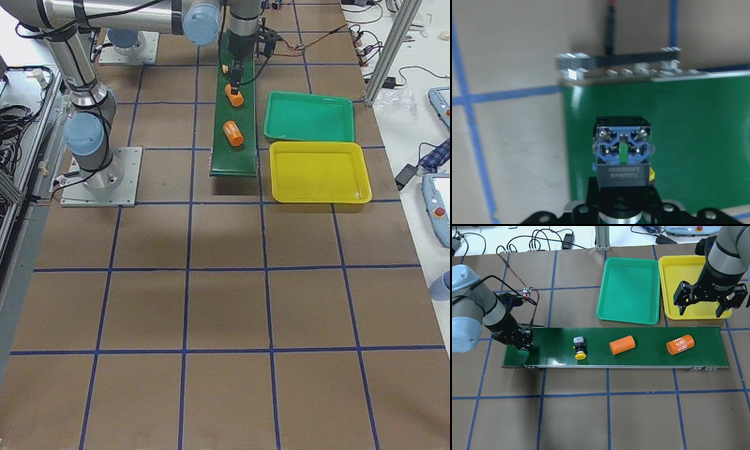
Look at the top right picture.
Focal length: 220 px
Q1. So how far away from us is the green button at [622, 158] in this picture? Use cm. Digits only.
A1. 13.4

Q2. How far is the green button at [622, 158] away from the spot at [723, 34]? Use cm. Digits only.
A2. 22.2

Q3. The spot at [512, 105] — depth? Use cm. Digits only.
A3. 24.4

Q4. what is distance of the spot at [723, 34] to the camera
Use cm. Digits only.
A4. 26.1

